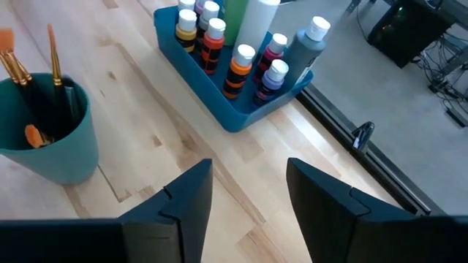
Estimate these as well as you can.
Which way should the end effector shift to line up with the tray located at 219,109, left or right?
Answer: left
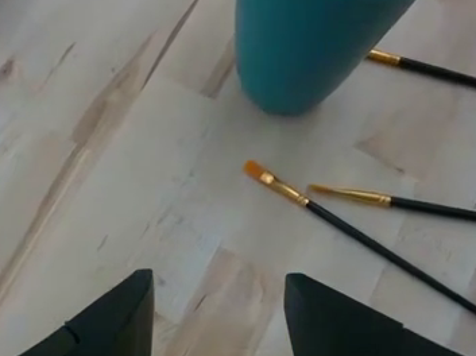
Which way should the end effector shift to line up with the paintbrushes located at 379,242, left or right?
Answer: right
